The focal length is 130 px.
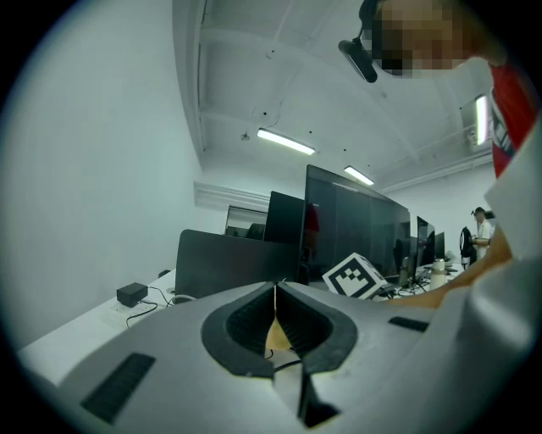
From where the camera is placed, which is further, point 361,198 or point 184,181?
point 184,181

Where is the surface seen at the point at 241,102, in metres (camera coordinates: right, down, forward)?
(-0.618, -2.300, 2.041)

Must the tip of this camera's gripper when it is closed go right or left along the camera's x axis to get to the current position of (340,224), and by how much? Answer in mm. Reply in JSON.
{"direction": "right", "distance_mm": 193}

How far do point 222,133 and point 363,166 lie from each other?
13.537 ft

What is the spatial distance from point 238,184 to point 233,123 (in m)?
1.54

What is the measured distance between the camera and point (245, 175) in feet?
11.34

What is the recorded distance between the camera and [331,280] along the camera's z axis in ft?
0.56

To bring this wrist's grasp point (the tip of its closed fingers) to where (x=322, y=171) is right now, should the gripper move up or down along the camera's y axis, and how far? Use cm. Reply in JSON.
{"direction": "up", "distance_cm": 18.3}

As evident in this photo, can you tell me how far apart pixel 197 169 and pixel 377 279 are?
348.3 centimetres

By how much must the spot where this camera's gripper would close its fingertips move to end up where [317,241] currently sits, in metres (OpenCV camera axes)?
(0.108, 0.010, 0.207)

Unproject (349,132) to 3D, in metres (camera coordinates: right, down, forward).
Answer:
(1.761, -1.924, 2.353)

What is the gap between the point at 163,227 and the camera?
1.55m

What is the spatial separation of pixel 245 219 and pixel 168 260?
2.21 m

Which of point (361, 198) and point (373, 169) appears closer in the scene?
point (361, 198)

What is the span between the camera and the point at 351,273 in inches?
6.31

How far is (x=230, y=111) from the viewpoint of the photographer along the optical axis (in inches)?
87.70

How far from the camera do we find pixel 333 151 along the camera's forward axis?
3.01 m

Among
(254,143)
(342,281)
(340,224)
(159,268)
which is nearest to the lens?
(342,281)

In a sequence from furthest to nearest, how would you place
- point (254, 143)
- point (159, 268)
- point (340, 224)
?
1. point (254, 143)
2. point (159, 268)
3. point (340, 224)

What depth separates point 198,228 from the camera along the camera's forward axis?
308.9cm

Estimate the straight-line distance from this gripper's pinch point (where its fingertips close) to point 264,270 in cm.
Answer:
28.9

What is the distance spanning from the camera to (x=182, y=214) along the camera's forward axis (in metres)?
2.26

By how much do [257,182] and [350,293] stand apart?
3.60 m

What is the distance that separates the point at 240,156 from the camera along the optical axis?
11.378 ft

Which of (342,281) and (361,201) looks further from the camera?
(361,201)

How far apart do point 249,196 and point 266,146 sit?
4.646ft

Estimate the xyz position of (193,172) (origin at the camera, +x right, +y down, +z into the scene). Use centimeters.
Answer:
(-176.1, -98.7, 250.9)
